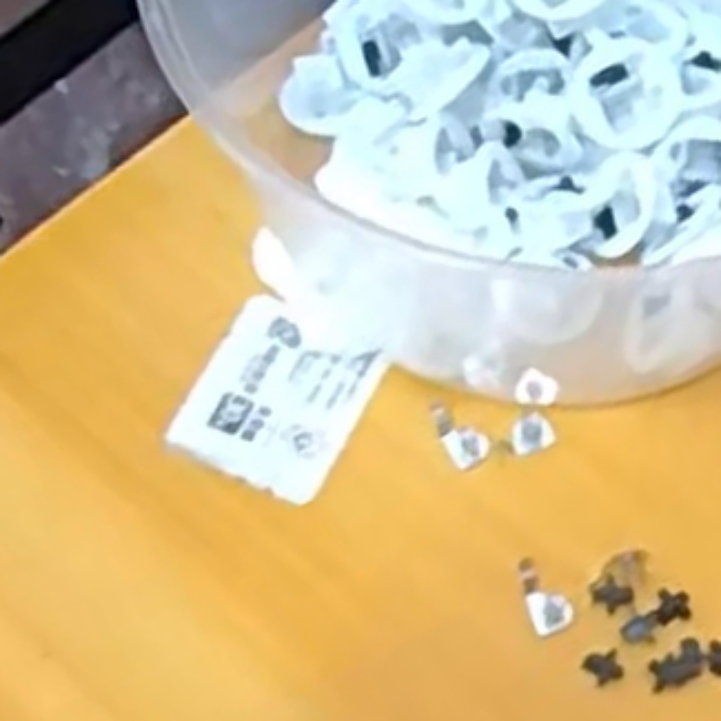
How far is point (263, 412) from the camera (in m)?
0.47
